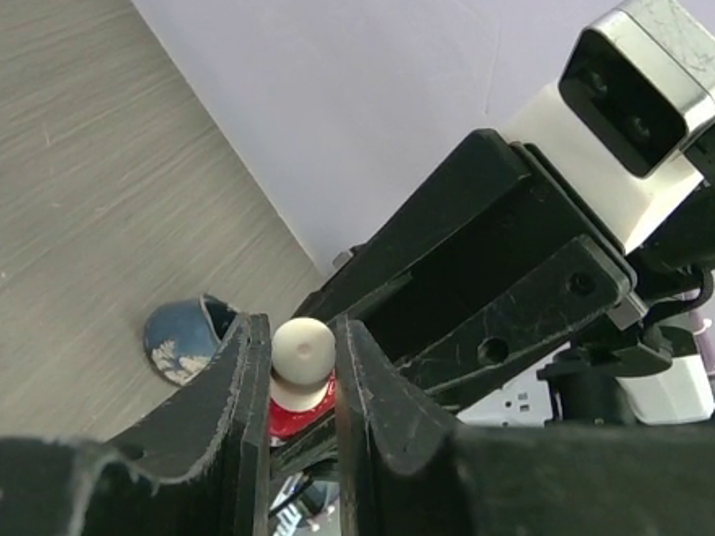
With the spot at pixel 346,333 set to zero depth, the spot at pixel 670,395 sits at 13.2 inches.
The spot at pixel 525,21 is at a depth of 27.2 inches.
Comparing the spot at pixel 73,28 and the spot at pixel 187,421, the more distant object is the spot at pixel 73,28.
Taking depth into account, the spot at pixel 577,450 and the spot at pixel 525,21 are 28.8 inches apart.
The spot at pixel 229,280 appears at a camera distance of 31.0 inches.
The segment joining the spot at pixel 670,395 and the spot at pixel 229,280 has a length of 19.8 inches.
